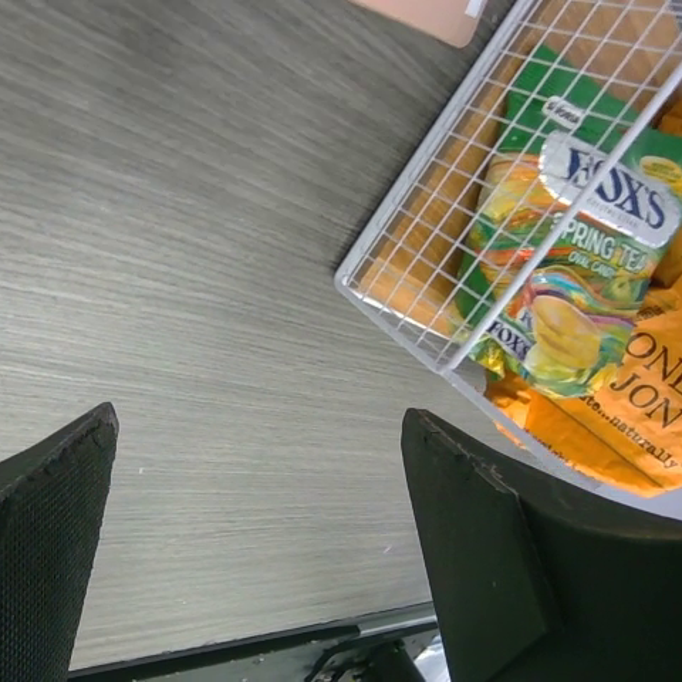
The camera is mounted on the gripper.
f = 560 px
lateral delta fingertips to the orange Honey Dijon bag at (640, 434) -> right: 8 inches
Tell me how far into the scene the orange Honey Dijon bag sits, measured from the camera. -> roughly 12 inches
